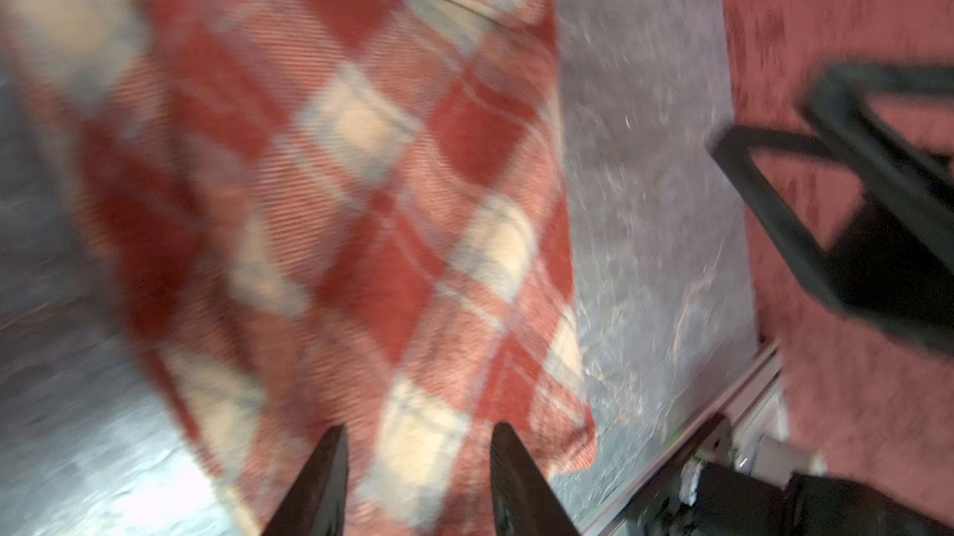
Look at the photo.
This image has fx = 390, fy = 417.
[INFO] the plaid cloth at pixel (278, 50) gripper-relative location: Left: 5 cm; up: 8 cm; forward: 10 cm
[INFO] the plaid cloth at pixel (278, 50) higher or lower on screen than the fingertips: Higher
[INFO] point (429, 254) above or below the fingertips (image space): Above
